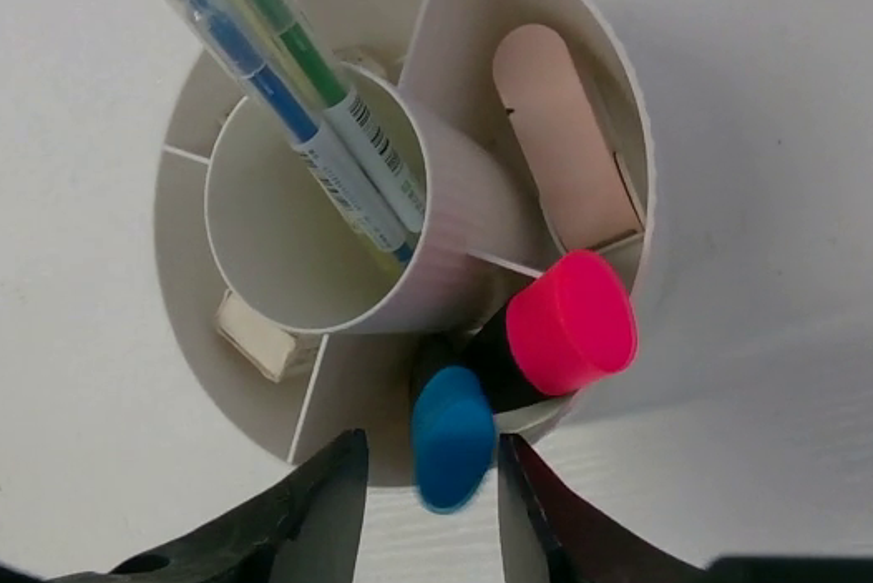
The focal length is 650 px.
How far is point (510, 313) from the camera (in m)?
0.13
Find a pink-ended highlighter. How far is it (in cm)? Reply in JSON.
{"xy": [571, 323], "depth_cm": 11.7}
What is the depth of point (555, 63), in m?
0.17
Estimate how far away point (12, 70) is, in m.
0.35
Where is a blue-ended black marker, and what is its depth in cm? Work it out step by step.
Position in the image: (452, 437)
Endpoints: (411, 425), (493, 422)
Apparent span = sqrt((493 - 411)^2 + (425 - 422)^2) = 82 px
Real span: about 1.9 cm
Distance from the camera = focal length * real span / apparent span = 650 * 1.9 / 82 = 15.1 cm
